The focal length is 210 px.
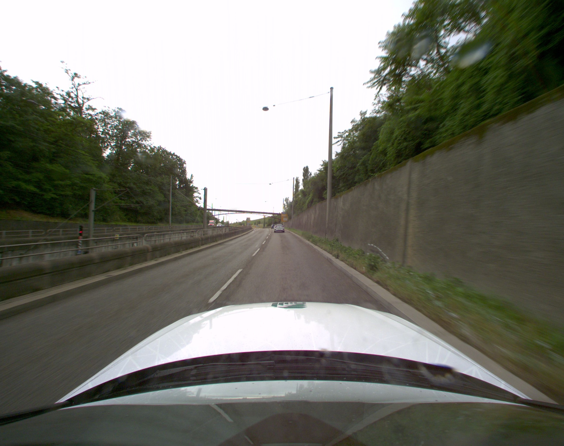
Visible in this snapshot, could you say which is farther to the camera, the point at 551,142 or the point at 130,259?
the point at 130,259

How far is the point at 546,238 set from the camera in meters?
2.73

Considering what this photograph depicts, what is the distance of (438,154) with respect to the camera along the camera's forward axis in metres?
4.89

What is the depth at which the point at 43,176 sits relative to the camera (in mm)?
21224

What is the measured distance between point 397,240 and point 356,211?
383cm

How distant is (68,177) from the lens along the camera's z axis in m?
24.3

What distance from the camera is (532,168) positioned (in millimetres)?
2961

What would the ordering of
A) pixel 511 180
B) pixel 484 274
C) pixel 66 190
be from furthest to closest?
pixel 66 190 → pixel 484 274 → pixel 511 180

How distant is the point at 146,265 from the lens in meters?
7.36

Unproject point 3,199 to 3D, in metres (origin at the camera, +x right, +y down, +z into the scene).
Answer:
(-24.53, -1.94, 18.34)

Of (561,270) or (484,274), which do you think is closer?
(561,270)

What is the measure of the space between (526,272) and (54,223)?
3198 cm

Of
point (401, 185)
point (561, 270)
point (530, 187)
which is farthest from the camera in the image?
point (401, 185)

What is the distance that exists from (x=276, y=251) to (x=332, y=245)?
3.13m

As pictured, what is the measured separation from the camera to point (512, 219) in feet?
10.3

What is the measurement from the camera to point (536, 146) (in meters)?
2.93

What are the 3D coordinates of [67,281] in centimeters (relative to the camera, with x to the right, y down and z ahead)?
(-523, 142, 504)

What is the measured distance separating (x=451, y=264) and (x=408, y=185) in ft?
8.53

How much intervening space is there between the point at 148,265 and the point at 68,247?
39.1 ft

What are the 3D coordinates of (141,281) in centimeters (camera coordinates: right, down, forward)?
(-407, 165, 596)

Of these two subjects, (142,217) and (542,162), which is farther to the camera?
(142,217)

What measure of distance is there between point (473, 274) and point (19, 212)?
3289cm

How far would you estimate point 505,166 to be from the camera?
3.34 m
